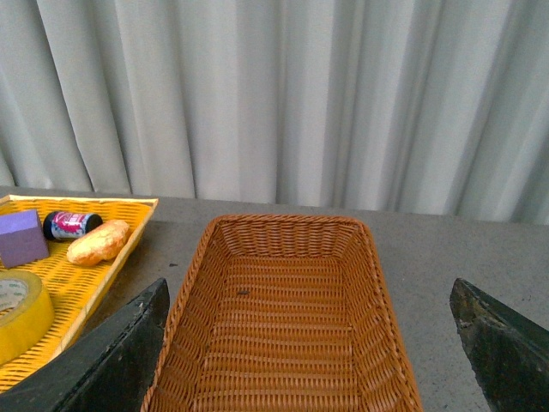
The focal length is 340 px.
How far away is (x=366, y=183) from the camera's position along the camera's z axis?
0.685 m

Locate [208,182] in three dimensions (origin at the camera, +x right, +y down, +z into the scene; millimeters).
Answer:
(-138, -58, 712)

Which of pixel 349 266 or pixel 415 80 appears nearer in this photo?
pixel 349 266

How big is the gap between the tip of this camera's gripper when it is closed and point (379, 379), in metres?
0.288

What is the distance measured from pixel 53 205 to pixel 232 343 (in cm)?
42.9

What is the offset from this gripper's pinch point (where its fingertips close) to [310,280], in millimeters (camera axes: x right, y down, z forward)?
(42, 78, 388)

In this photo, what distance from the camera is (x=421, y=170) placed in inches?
26.45

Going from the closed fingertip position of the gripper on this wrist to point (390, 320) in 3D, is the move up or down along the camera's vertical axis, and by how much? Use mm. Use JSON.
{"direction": "down", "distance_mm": 94}

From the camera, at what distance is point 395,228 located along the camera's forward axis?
64.1cm

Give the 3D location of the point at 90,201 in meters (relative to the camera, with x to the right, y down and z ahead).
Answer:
(-0.322, -0.015, 0.593)

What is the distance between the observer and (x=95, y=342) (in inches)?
2.97

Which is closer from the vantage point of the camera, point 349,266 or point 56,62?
point 349,266

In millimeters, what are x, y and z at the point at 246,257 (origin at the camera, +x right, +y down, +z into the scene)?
(-44, 73, 533)

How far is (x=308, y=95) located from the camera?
599 millimetres

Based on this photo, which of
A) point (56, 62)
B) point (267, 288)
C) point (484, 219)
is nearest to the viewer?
point (267, 288)

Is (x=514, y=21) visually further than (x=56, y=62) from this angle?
No

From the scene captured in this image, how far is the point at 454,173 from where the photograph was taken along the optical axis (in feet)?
2.090

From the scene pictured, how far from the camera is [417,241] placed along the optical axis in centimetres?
60.3

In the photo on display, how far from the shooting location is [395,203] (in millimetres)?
729

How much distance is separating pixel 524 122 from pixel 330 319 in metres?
0.479

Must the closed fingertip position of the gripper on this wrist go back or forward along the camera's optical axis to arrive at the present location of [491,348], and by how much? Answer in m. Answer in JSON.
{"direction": "back", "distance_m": 0.021}

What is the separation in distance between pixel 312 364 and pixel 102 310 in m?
0.287

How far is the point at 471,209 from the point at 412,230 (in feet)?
0.547

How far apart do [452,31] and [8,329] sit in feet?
2.413

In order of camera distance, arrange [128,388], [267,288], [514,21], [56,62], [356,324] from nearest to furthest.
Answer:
[128,388], [356,324], [267,288], [514,21], [56,62]

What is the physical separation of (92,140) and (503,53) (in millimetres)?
739

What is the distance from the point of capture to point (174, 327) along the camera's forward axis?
13.68 inches
